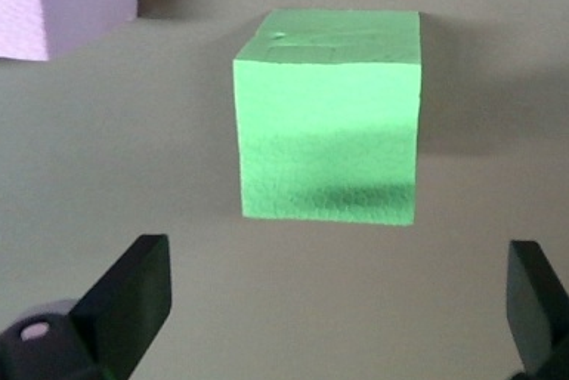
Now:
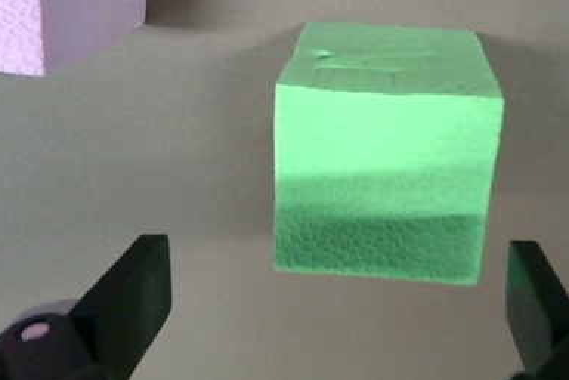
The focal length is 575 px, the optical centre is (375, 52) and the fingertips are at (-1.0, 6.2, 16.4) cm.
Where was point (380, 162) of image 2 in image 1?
[323, 122]
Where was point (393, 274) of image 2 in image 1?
[342, 217]
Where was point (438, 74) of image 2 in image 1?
[371, 47]
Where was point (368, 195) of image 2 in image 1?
[315, 151]
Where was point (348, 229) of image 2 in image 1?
[301, 180]
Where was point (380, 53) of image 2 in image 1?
[328, 33]
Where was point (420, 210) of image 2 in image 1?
[359, 162]
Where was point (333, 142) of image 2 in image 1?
[283, 107]
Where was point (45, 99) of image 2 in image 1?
[55, 86]
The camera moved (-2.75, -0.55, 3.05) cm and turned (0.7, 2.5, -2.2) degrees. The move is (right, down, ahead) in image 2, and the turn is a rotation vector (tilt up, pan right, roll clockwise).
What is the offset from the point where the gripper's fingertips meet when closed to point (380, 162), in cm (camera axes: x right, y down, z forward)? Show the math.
In image 1: (323, 122)
Lens distortion: small
Without the rotation = (323, 122) rotated by (-0.7, -2.5, 2.2) degrees = (295, 127)
Parallax in x = 295 - 380 = -85 px
Pixels from centre = 295 - 375 = -80 px
Depth = (focal length * move right - pixels from centre * move ahead) / parallax = (575 * (-2.75) - (-80) * 3.05) / (-85) = (-1581.25 - (-244)) / (-85) = -1337.25 / (-85) = 15.7 cm
Right of the camera = (x - centre x) * depth / focal length = (380 - 375) * 15.7 / 575 = 0.1 cm
Down from the camera = (y - centre y) * depth / focal length = (162 - 52) * 15.7 / 575 = 3.0 cm
Offset = (right, down, depth) - fingertips = (0.1, 3.0, 15.7) - (-1.0, 6.2, 16.4) = (1.1, -3.2, -0.7) cm
Between the fingers? no
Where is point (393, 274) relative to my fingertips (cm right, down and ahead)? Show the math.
In image 1: (342, 217)
Lens distortion: small
Without the rotation = (342, 217) rotated by (-0.7, -2.5, 2.2) degrees = (310, 223)
Parallax in x = 310 - 393 = -83 px
Pixels from centre = 310 - 375 = -65 px
Depth = (focal length * move right - pixels from centre * move ahead) / parallax = (575 * (-2.75) - (-65) * 3.05) / (-83) = (-1581.25 - (-198.25)) / (-83) = -1383 / (-83) = 16.7 cm
Right of the camera = (x - centre x) * depth / focal length = (393 - 375) * 16.7 / 575 = 0.5 cm
Down from the camera = (y - centre y) * depth / focal length = (274 - 52) * 16.7 / 575 = 6.4 cm
Offset = (right, down, depth) - fingertips = (0.5, 6.4, 16.7) - (-1.0, 6.2, 16.4) = (1.5, 0.2, 0.3) cm
Between the fingers? yes
